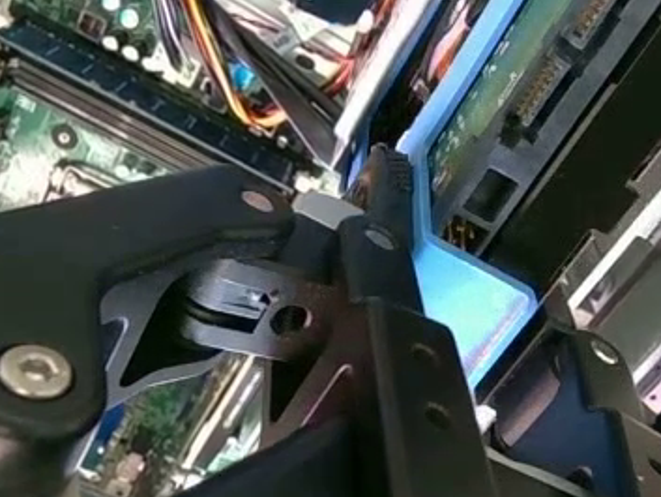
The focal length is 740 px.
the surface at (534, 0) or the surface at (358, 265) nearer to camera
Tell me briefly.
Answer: The surface at (358, 265) sits closer.
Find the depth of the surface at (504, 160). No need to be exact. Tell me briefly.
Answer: 0.14m, roughly.
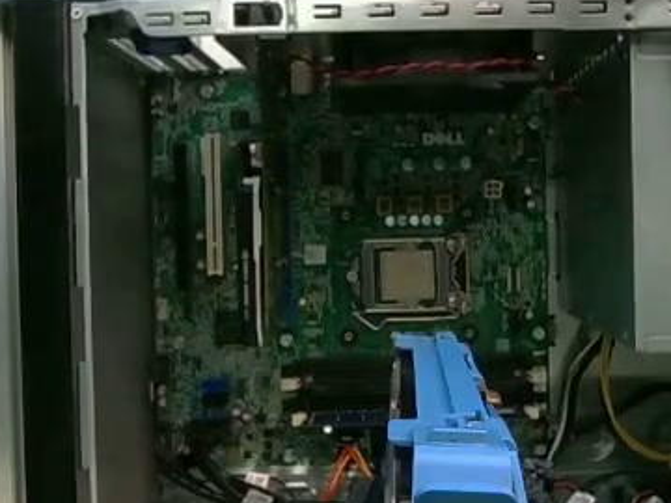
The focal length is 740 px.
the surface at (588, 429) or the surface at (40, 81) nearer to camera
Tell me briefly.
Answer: The surface at (40, 81) sits closer.
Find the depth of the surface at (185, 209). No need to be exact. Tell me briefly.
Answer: 0.46m, roughly.
